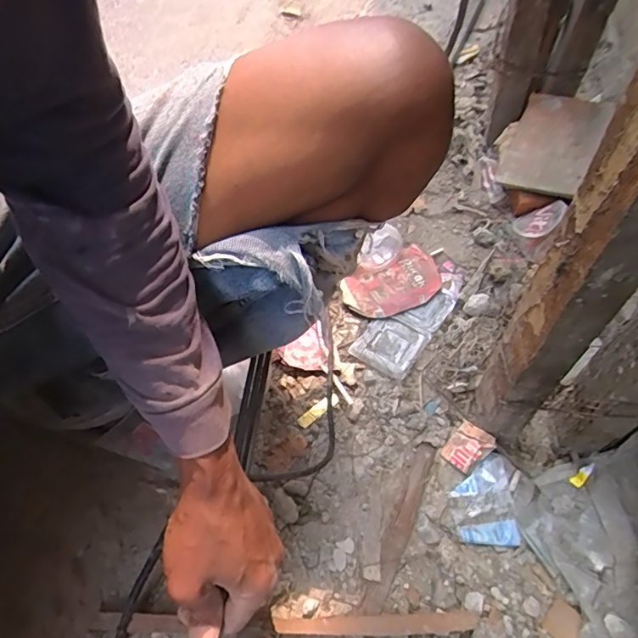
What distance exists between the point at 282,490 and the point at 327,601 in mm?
116

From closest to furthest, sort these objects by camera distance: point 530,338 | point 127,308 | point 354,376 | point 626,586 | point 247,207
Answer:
1. point 127,308
2. point 247,207
3. point 530,338
4. point 626,586
5. point 354,376

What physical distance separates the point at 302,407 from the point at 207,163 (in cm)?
34.5

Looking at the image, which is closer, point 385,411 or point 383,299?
point 385,411

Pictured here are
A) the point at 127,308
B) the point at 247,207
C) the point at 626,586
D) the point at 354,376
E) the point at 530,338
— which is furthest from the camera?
the point at 354,376

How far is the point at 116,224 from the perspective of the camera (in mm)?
284

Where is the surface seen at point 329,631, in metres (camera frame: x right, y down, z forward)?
(0.010, 0.294, 0.458)

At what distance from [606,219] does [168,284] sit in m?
0.280

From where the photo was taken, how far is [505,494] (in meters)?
0.533

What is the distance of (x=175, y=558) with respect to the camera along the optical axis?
343mm

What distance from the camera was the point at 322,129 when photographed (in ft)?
1.055

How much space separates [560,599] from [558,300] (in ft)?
1.092

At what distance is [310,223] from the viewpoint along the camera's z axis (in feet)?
1.170

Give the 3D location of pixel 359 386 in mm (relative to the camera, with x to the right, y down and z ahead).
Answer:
(51, 85, 613)

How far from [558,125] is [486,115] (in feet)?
0.470

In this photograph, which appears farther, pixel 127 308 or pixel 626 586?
pixel 626 586

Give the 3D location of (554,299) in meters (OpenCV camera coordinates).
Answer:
(0.181, -0.015, 0.375)

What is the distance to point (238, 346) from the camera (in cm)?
44.5

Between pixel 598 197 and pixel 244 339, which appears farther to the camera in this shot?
pixel 244 339

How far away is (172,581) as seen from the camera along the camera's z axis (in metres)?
0.338

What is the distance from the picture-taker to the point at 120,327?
0.307m

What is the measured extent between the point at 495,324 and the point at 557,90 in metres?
0.408

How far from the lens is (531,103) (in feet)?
2.462
